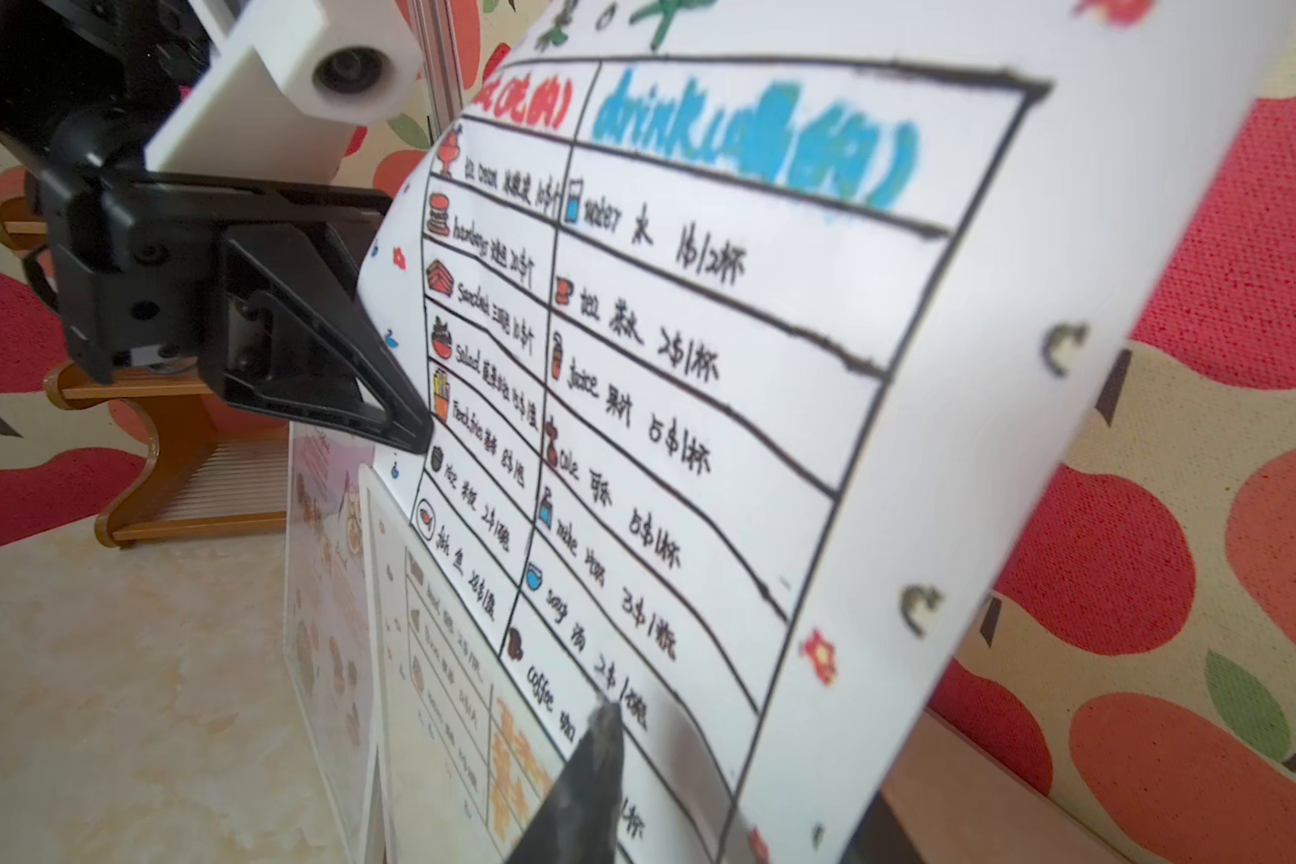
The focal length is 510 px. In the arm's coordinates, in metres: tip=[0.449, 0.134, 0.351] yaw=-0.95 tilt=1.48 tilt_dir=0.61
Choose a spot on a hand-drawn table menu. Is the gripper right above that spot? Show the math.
Hand-drawn table menu: at (689, 261)
Going straight down, the gripper lands at: (709, 732)
Offset right in the picture ≈ -0.010 m
Offset up in the picture ≈ 0.036 m
Picture right, in the arm's axes = (cos(yaw), sin(yaw)) = (cos(-0.95), sin(-0.95)) = (0.582, -0.813)
Picture up, in the arm's axes = (-sin(yaw), cos(yaw)) = (0.813, 0.582)
Move = offset right × picture right + offset up × picture up = -0.010 × (0.582, -0.813) + 0.036 × (0.813, 0.582) = (0.023, 0.029) m
Target = tip + move = (0.449, 0.134) + (0.023, 0.029) = (0.472, 0.163) m
Length of the move = √(0.023² + 0.029²) = 0.037 m
Lined up (within 0.02 m)? 0.037 ≥ 0.02, so no
